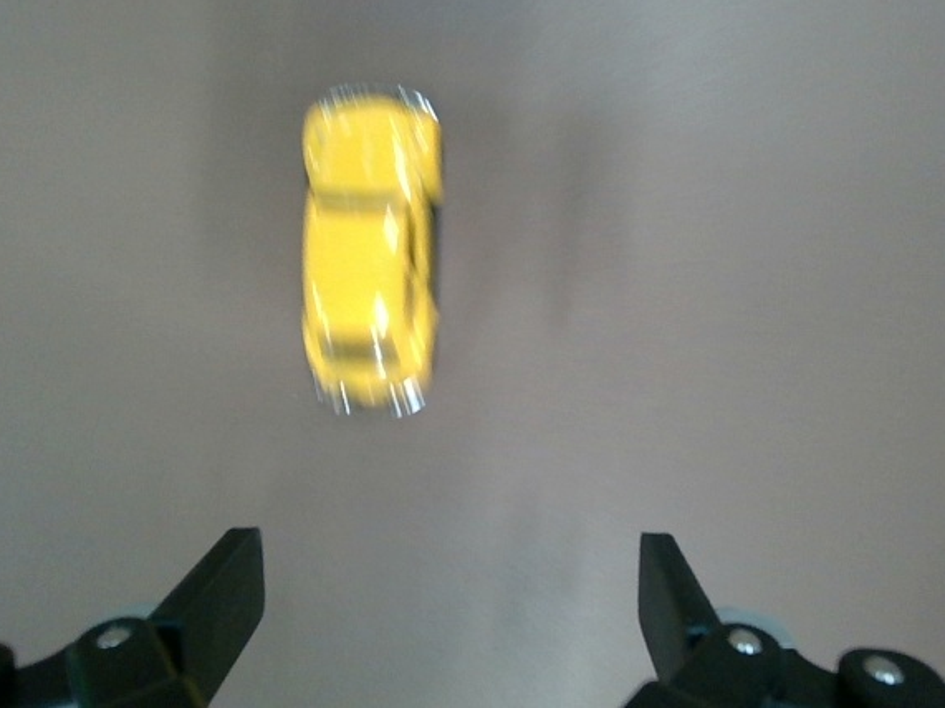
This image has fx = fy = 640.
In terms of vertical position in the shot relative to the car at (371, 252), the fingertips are further down.
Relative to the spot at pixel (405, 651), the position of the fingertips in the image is higher.
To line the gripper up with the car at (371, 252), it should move 2.8 centimetres to the left and 7.4 centimetres up.
